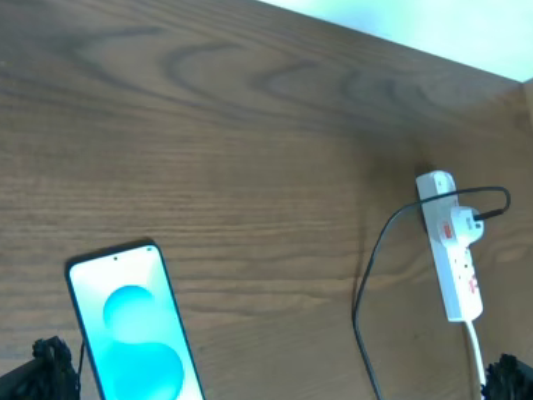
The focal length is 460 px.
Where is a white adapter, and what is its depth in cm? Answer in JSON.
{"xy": [455, 230], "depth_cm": 57.3}
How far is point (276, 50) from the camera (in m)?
0.520
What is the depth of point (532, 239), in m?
0.814
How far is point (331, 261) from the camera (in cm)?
50.4
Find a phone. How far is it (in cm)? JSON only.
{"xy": [117, 278], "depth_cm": 35.2}
